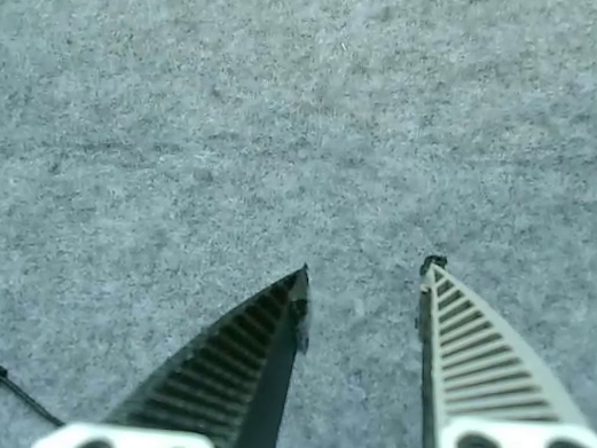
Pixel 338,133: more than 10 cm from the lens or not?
yep
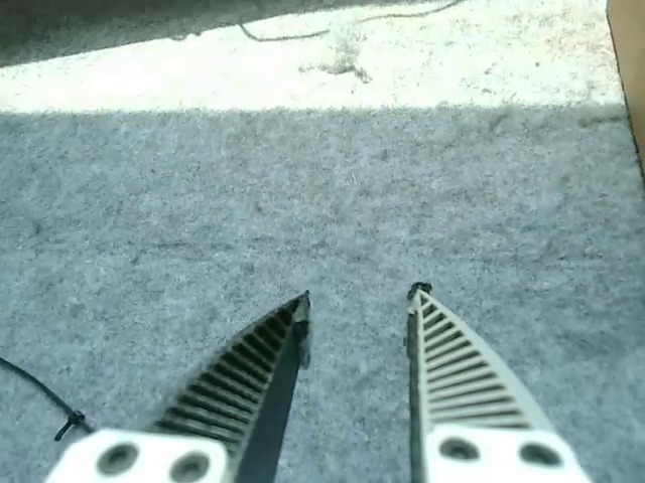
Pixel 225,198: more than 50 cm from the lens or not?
nope
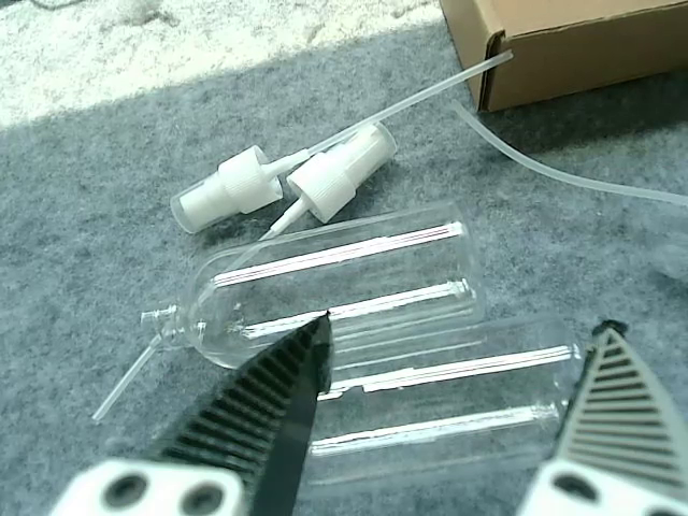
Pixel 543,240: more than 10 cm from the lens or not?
yep
